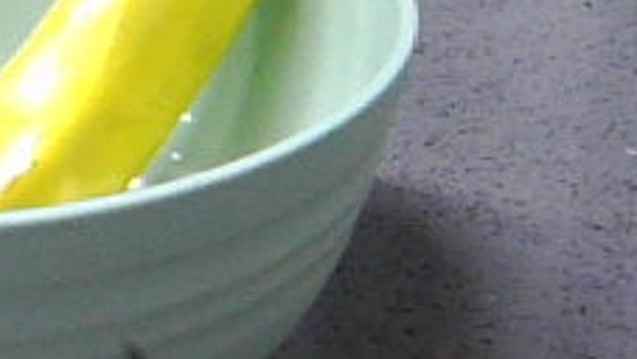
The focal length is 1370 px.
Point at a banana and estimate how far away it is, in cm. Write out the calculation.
Position in the image: (88, 96)
Endpoints: (47, 12), (170, 134)
Apparent size = √((170 - 47)² + (134 - 12)²) = 173 px
Real size ≈ 4.3 cm
Distance from the camera = focal length · real size / apparent size = 1370 · 4.3 / 173 = 34.1 cm
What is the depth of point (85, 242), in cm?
21.9
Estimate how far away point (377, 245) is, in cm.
38.5
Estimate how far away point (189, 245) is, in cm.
22.9
